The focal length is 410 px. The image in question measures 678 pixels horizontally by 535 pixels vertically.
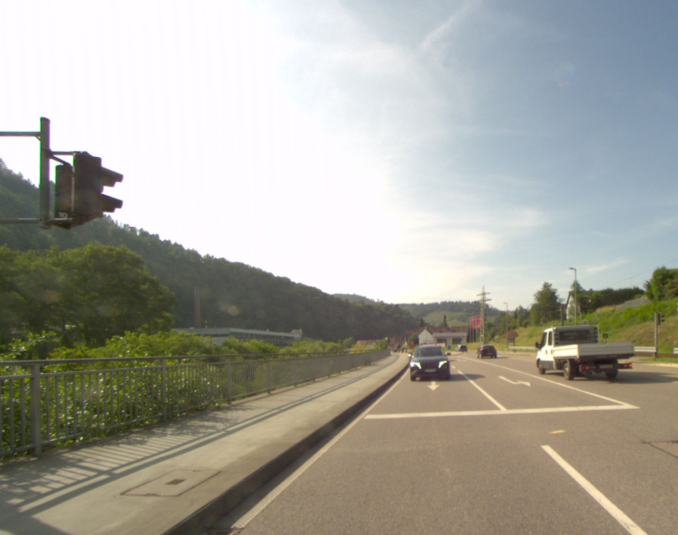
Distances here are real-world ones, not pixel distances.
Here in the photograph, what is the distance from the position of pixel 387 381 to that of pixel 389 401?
5591mm

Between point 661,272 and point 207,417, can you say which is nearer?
point 207,417

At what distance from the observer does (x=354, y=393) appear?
13.5 meters

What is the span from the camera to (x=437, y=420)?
27.7 feet

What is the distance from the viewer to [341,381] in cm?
1835

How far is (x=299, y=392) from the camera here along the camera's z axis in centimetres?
1417

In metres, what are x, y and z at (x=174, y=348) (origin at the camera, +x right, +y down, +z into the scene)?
(-23.24, 12.54, 66.89)

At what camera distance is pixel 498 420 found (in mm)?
8018

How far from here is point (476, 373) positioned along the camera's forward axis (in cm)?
2142

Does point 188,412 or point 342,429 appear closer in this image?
point 342,429

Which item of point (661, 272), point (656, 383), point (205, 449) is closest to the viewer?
point (205, 449)

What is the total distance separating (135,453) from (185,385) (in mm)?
3144

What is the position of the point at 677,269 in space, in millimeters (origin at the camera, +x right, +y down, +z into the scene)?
(46100, -574, 48590)

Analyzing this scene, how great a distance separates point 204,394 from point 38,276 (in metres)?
90.6

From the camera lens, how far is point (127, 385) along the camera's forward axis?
7792 millimetres

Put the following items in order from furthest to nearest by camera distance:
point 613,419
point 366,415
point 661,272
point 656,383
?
point 661,272 > point 656,383 > point 366,415 > point 613,419

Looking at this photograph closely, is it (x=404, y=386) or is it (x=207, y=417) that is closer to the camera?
(x=207, y=417)

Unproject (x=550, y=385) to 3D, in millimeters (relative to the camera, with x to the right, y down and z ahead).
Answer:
(7906, 4282, 13718)

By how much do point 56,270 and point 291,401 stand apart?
8796 centimetres

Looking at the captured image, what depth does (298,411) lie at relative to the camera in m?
9.73

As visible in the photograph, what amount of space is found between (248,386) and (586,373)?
1158 cm

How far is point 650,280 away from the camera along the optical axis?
168ft

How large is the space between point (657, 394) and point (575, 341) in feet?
17.1
